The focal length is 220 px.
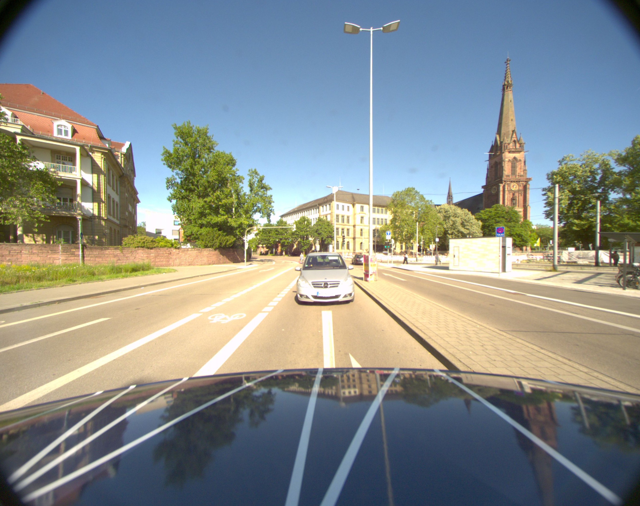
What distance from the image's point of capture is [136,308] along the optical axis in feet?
24.4

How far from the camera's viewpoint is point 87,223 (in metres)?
29.1

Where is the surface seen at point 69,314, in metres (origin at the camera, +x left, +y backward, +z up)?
(7.69, -6.87, -1.80)

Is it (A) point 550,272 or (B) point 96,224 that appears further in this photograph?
(B) point 96,224

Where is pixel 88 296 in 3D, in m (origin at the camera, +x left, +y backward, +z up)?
(9.58, -9.24, -1.68)

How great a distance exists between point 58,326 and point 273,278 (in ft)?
33.6

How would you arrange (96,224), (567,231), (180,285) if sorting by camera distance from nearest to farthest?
(180,285) → (96,224) → (567,231)

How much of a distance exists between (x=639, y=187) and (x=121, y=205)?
82418mm

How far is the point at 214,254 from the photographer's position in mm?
31167

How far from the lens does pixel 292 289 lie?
34.9 ft

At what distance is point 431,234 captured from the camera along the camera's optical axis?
201 ft

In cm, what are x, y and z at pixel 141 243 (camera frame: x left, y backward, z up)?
(1872, -2335, 126)

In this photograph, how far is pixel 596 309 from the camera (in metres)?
6.91

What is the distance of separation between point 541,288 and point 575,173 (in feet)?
163

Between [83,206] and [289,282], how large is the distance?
3221cm

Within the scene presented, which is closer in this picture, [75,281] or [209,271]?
[75,281]

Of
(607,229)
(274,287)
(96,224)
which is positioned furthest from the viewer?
(607,229)

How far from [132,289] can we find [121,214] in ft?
129

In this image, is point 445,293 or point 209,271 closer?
point 445,293

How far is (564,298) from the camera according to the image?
27.5 ft

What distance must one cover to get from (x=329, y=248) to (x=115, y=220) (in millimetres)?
48364

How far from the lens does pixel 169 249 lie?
2559cm

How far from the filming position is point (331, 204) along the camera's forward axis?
76.8 metres
